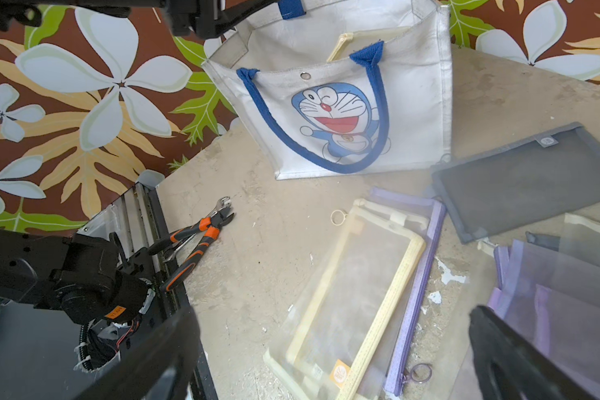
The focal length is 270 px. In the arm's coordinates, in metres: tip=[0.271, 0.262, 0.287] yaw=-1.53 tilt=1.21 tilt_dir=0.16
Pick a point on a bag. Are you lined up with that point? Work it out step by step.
Bag: pixel (356, 114)
Where the gripper would land if lowered vertically: (405, 395)
Offset right in the picture ≈ -0.009 m
Offset up in the picture ≈ 0.277 m
Picture right, in the arm's axes = (cos(yaw), sin(yaw)) = (cos(-1.53), sin(-1.53)) = (0.041, -0.999)
Picture up, in the arm's axes = (-sin(yaw), cos(yaw)) = (0.999, 0.041)
Move = offset right × picture right + offset up × picture up = -0.009 × (0.041, -0.999) + 0.277 × (0.999, 0.041) = (0.276, 0.020) m
Target = tip + move = (0.271, 0.262) + (0.276, 0.020) = (0.547, 0.282) m
Length of the move = √(0.276² + 0.020²) = 0.277 m
Lined up (within 0.02 m)? 0.277 ≥ 0.02, so no
